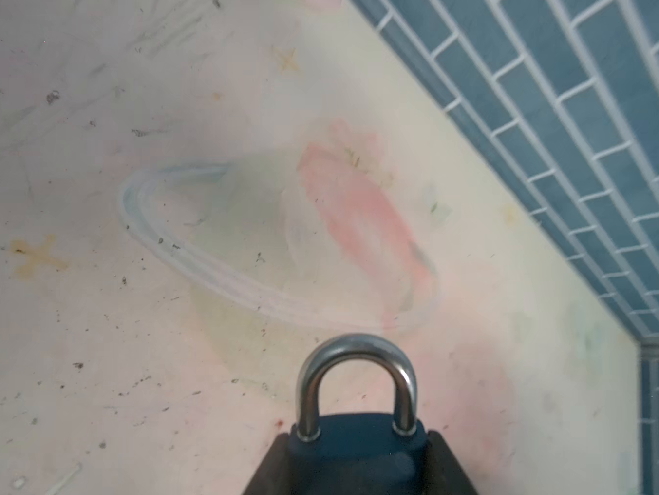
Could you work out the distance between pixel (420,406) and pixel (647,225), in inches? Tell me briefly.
Around 16 in.
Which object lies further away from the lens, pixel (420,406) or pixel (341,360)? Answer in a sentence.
Pixel (420,406) is further away.
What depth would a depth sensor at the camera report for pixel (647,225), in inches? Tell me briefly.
About 17 in.
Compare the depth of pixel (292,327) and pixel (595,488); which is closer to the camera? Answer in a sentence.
That would be pixel (292,327).
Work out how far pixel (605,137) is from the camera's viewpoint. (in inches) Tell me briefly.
Estimated at 14 in.
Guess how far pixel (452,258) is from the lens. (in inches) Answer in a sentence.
The camera is 14 in from pixel (452,258).
